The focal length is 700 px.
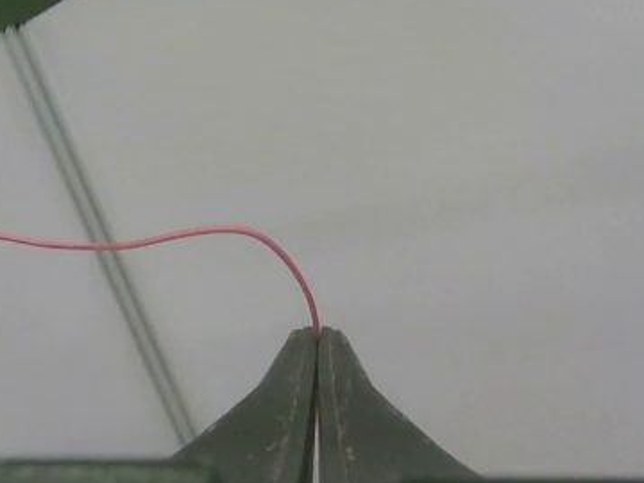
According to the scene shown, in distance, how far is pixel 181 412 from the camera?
112.9 cm

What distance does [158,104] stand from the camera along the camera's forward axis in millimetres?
927

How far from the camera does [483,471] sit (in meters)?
0.871

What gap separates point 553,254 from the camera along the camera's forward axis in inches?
28.76

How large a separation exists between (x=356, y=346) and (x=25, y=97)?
0.609 m

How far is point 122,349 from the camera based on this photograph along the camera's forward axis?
1.091 meters

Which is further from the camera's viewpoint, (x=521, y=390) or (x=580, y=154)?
(x=521, y=390)

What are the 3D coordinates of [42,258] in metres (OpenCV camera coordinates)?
(-0.404, 0.025, 1.003)

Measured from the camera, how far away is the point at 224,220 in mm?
940

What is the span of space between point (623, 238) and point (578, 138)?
109mm

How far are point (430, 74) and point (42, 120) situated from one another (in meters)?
0.606

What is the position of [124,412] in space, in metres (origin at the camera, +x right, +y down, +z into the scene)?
(-0.309, 0.267, 1.075)

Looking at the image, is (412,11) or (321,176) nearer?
(412,11)

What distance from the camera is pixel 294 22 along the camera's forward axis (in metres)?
0.789

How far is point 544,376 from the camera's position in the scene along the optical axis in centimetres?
78.3

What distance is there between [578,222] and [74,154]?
0.721 meters

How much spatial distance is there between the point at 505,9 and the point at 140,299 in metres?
0.689

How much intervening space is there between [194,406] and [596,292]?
663 mm

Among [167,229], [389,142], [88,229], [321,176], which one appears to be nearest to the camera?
[389,142]

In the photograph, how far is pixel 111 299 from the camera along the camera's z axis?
1.086 metres

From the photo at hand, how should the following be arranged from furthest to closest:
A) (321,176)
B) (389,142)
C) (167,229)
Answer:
1. (167,229)
2. (321,176)
3. (389,142)

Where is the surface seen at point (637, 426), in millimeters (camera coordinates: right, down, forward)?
(344, 202, 749)

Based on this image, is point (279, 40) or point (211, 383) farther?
point (211, 383)
